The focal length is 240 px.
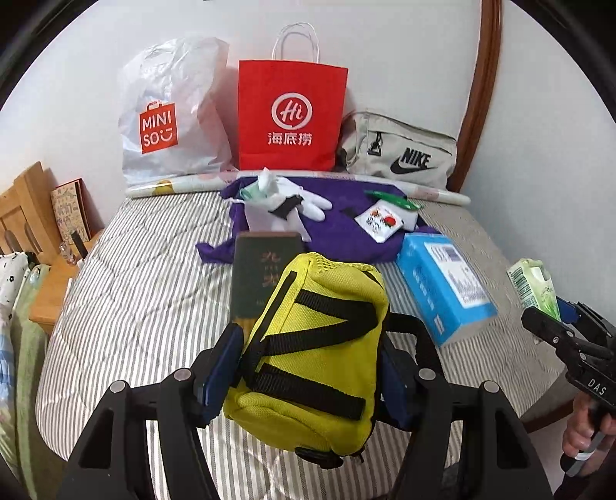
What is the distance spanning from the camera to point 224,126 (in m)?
0.457

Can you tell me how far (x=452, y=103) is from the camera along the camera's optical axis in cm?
51.8

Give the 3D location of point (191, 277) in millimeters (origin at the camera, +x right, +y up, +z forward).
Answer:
(-152, -13, 295)

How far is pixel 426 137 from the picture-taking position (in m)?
0.492

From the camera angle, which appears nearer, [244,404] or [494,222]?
[244,404]

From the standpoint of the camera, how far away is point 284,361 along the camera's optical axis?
97 millimetres

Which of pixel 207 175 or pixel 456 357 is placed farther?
pixel 207 175

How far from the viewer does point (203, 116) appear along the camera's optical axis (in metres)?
0.356

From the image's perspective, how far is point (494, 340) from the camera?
265mm

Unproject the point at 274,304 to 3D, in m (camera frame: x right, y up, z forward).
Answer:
(-0.015, -0.019, 0.116)

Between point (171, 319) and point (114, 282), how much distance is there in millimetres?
128

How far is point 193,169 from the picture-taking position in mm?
418

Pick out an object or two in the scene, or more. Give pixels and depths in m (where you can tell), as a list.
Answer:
- blue box (442, 284): 0.253 m
- wooden nightstand (50, 292)
- white Miniso bag (169, 115): 0.323 m
- yellow pouch (320, 339): 0.103 m
- red paper bag (288, 115): 0.425 m
- tissue pack (532, 284)

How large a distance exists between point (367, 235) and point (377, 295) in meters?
0.289

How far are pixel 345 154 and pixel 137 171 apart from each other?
1.604ft

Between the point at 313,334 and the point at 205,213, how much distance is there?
36.8 cm

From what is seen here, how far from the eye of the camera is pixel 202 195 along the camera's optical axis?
439mm
